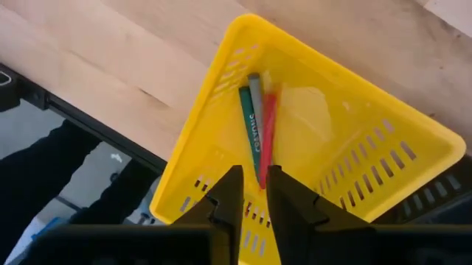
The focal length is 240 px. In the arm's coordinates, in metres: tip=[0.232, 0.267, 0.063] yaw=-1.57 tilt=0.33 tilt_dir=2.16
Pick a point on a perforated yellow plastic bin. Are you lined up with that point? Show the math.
Perforated yellow plastic bin: pixel (361, 147)
Spot straight below the gripper: (277, 111)
Gap right in the picture ≈ 0.057 m
Gap up in the picture ≈ -0.014 m
Picture right, in the arm's axes = (cos(yaw), sin(yaw)) = (cos(-1.57), sin(-1.57)) = (0.001, -1.000)
Picture up, in the arm's axes = (-sin(yaw), cos(yaw)) = (1.000, 0.001)
Move = gap right × picture right + gap up × picture up = 0.057 × (0.001, -1.000) + (-0.014) × (1.000, 0.001) = (-0.014, -0.057) m
Target = tip + move = (0.232, 0.267) + (-0.014, -0.057) = (0.218, 0.210) m
Length of the move = √((-0.014)² + (-0.057)²) = 0.059 m
Lined up (within 0.02 m)? 0.059 ≥ 0.02, so no
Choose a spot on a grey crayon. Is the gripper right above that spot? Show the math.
Grey crayon: pixel (254, 78)
Spot straight below the gripper: (277, 111)
Gap right in the picture ≈ -0.017 m
Gap up in the picture ≈ 0.023 m
Picture right, in the arm's axes = (cos(yaw), sin(yaw)) = (cos(-1.57), sin(-1.57)) = (0.001, -1.000)
Picture up, in the arm's axes = (-sin(yaw), cos(yaw)) = (1.000, 0.001)
Move = gap right × picture right + gap up × picture up = -0.017 × (0.001, -1.000) + 0.023 × (1.000, 0.001) = (0.023, 0.017) m
Target = tip + move = (0.232, 0.267) + (0.023, 0.017) = (0.255, 0.284) m
Length of the move = √(0.023² + 0.017²) = 0.029 m
Lined up (within 0.02 m)? 0.029 ≥ 0.02, so no
